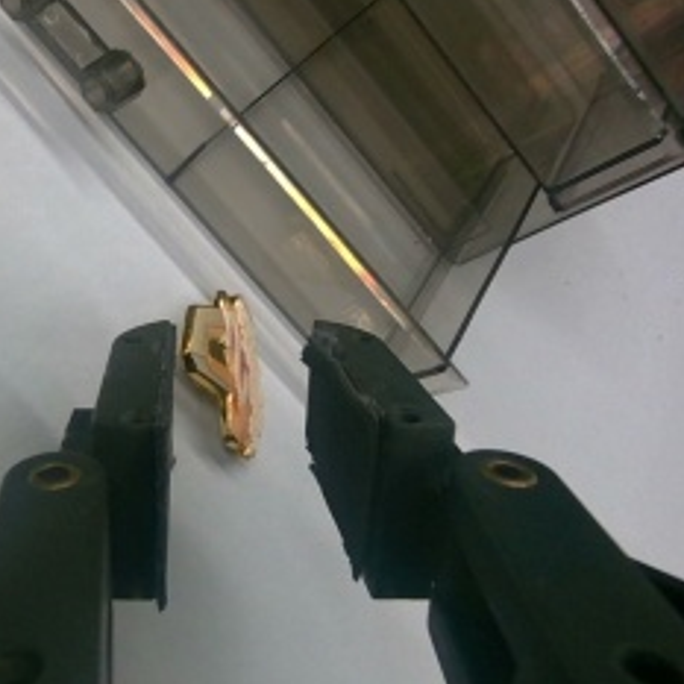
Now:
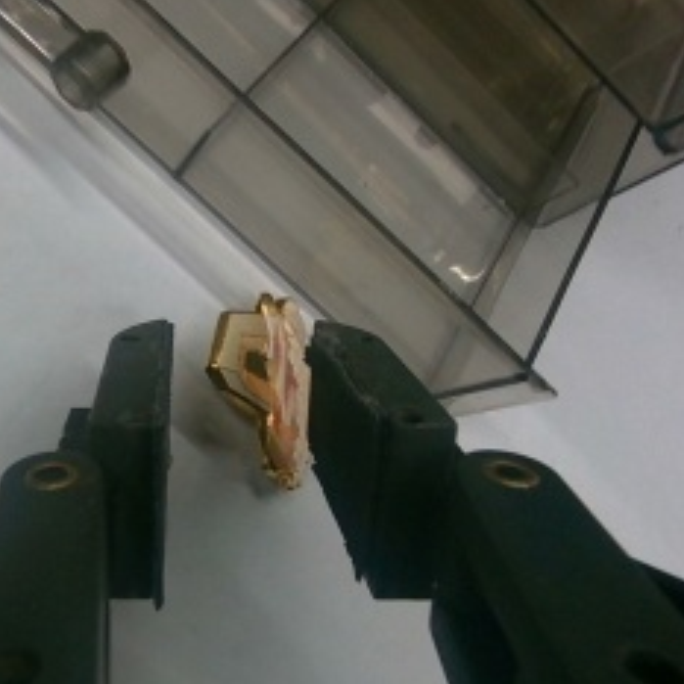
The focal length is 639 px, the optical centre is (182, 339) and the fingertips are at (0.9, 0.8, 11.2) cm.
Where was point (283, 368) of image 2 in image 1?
[237, 355]
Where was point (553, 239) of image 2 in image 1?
[467, 274]
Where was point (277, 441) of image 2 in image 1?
[235, 418]
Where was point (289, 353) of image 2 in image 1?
[242, 342]
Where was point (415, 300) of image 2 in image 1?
[361, 301]
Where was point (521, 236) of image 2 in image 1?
[442, 270]
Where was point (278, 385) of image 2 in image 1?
[234, 369]
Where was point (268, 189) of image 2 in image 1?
[248, 198]
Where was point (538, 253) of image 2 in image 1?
[455, 285]
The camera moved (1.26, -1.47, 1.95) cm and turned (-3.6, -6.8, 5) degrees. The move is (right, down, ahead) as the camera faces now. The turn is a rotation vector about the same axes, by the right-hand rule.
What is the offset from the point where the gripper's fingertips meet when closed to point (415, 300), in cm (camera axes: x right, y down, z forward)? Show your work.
Match in image 1: (361, 301)
Lens distortion: small
Without the rotation = (361, 301) rotated by (3.6, 6.8, -5) degrees = (441, 238)
Parallax in y = 238 - 300 = -62 px
Pixels from centre = 238 - 339 = -101 px
Depth = (focal length · move down - pixels from centre · move ahead) / parallax = (639 · (-1.47) - (-101) · 1.95) / (-62) = (-939.33 - (-196.95)) / (-62) = -742.38 / (-62) = 12.0 cm
Right of the camera = (x - centre x) · depth / focal length = (415 - 182) · 12.0 / 639 = 4.4 cm
Down from the camera = (y - centre y) · depth / focal length = (300 - 339) · 12.0 / 639 = -0.7 cm
From the fingertips = (right, down, depth) - fingertips = (4.4, -0.7, 12.0) - (0.9, 0.8, 11.2) = (3.5, -1.5, 0.8) cm
If I closed now, would that point be between the fingertips? maybe
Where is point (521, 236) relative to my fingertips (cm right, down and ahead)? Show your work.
Match in image 1: (442, 270)
Lens distortion: small
Without the rotation = (442, 270) rotated by (3.6, 6.8, -5) degrees = (529, 196)
Parallax in y = 196 - 236 = -40 px
Pixels from centre = 196 - 339 = -143 px
Depth = (focal length · move down - pixels from centre · move ahead) / parallax = (639 · (-1.47) - (-143) · 1.95) / (-40) = (-939.33 - (-278.85)) / (-40) = -660.48 / (-40) = 16.5 cm
Right of the camera = (x - centre x) · depth / focal length = (521 - 182) · 16.5 / 639 = 8.8 cm
Down from the camera = (y - centre y) · depth / focal length = (236 - 339) · 16.5 / 639 = -2.7 cm
From the fingertips = (right, down, depth) - fingertips = (8.8, -2.7, 16.5) - (0.9, 0.8, 11.2) = (7.9, -3.5, 5.3) cm
If I closed now, would that point be between the fingertips? no
